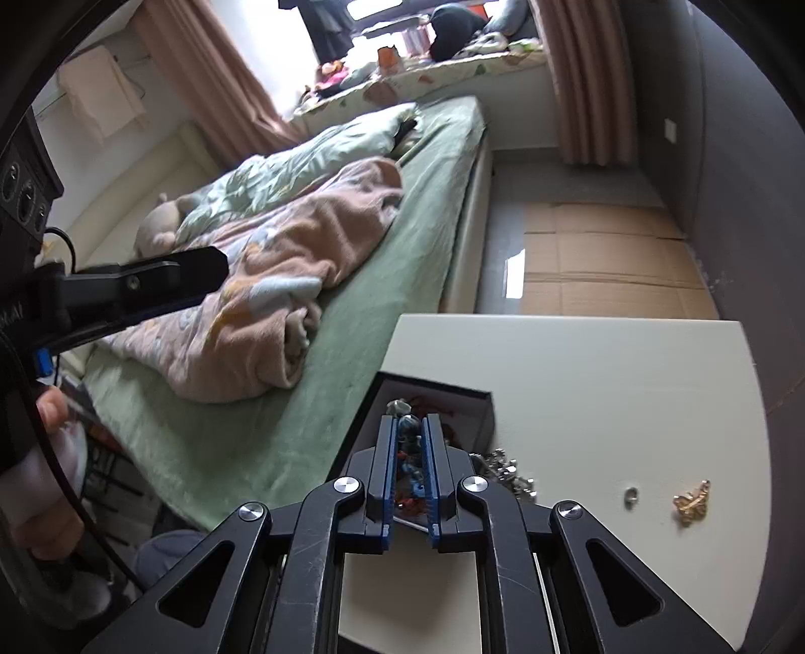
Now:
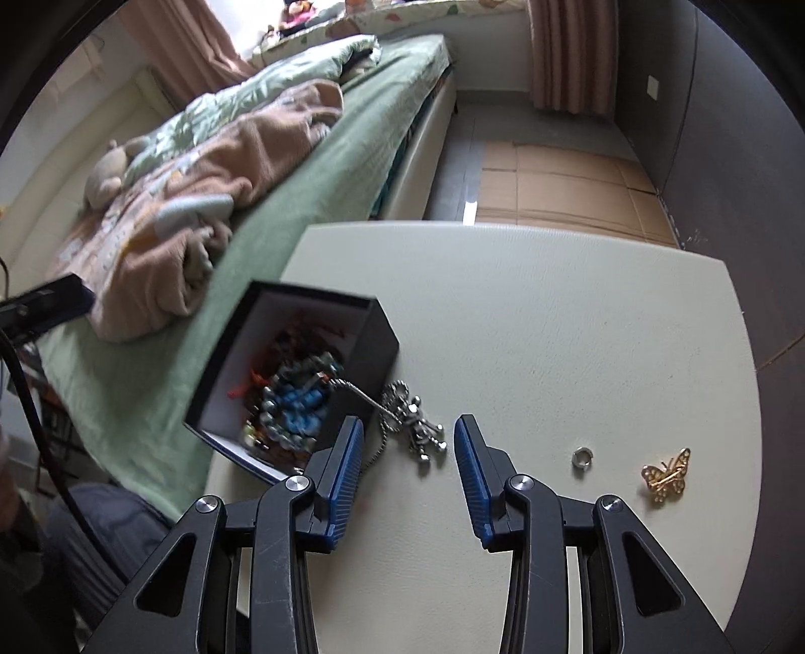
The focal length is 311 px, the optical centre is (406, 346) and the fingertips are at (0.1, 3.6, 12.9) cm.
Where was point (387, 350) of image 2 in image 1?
[490, 427]
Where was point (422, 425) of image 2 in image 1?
[518, 480]
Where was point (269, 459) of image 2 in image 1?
[403, 515]
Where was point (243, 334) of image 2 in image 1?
[369, 415]
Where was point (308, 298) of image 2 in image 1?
[427, 387]
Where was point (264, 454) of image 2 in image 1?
[400, 512]
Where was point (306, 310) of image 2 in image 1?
[423, 396]
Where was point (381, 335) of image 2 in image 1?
[490, 417]
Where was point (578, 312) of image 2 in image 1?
[625, 385]
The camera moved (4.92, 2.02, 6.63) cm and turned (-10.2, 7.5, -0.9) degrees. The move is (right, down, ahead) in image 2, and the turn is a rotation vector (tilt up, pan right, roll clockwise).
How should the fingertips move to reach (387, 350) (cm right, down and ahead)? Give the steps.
Match in image 1: (490, 427)
Lens distortion: too large to triangulate
Depth by eye ≈ 20.0 cm
Right of the camera = (x - centre x) * depth / focal length = (387 - 406) * 20.0 / 311 = -1.2 cm
Down from the camera = (y - centre y) * depth / focal length = (350 - 346) * 20.0 / 311 = 0.3 cm
From the fingertips = (right, down, depth) - fingertips = (-1.2, 0.3, 20.0) - (0.1, 3.6, 12.9) = (-1.3, -3.3, 7.1) cm
Between the fingers? no
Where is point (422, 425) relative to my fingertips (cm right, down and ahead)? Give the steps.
Match in image 1: (518, 480)
Lens distortion: too large to triangulate
Depth by eye ≈ 19.0 cm
Right of the camera = (x - centre x) * depth / focal length = (422 - 406) * 19.0 / 311 = 1.0 cm
Down from the camera = (y - centre y) * depth / focal length = (425 - 346) * 19.0 / 311 = 4.8 cm
From the fingertips = (right, down, depth) - fingertips = (1.0, 4.8, 19.0) - (0.1, 3.6, 12.9) = (0.9, 1.2, 6.1) cm
Between the fingers? no
